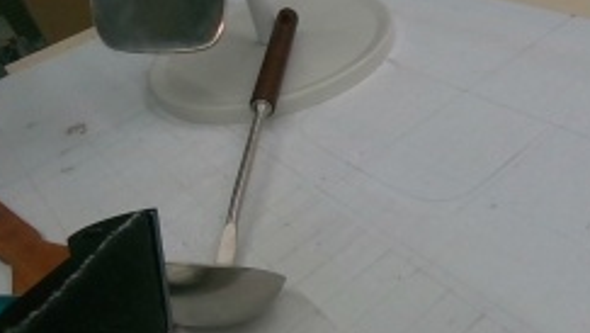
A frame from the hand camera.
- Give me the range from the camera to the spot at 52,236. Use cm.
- Approx. 33.8 centimeters
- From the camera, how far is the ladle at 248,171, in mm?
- Approx. 314 millimeters
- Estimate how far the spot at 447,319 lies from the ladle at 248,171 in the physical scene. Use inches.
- Approx. 5.8 inches
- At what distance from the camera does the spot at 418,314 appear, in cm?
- Approx. 22.3 centimeters
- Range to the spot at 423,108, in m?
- Approx. 0.346 meters
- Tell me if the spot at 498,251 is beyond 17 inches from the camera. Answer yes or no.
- No
